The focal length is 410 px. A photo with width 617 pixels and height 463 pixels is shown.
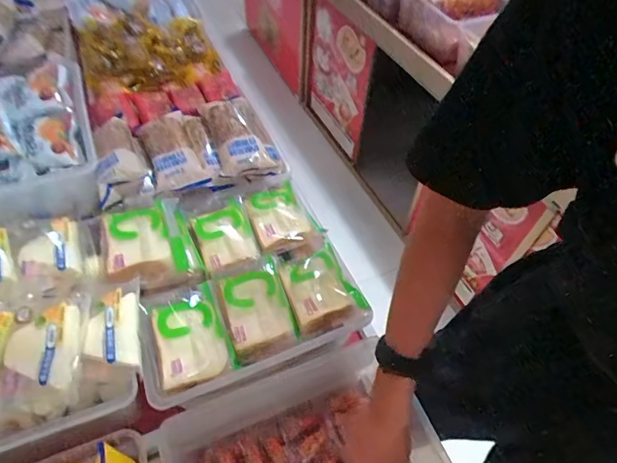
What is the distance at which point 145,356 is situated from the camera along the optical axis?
0.47 metres

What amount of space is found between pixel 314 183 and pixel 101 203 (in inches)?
45.63

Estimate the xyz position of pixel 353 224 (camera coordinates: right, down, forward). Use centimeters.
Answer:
(18.7, -2.9, 169.8)

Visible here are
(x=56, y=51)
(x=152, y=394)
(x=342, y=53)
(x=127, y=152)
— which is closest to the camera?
(x=152, y=394)

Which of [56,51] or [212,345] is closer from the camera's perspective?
[212,345]

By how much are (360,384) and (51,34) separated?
74.3 cm

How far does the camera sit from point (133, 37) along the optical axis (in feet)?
2.51

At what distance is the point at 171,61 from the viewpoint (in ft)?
2.58

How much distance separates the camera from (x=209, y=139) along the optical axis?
662 millimetres

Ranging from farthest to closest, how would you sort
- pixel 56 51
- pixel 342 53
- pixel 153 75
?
pixel 342 53, pixel 153 75, pixel 56 51

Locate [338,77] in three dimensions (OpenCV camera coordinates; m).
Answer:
(0.110, -0.564, 1.504)

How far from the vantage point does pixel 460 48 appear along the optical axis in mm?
1060

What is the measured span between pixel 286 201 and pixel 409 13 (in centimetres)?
80.2

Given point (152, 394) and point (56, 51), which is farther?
point (56, 51)

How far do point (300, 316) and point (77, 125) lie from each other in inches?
16.68

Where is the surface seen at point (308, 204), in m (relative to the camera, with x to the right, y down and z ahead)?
(0.001, -0.109, 1.647)

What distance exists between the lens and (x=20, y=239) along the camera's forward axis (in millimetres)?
545

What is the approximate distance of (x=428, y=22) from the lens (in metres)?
1.08

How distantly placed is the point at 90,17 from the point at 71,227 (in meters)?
0.44

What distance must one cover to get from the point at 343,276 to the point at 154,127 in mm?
373

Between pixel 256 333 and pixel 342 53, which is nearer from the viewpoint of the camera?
pixel 256 333

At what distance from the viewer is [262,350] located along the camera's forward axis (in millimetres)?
517

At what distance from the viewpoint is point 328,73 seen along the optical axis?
1523mm
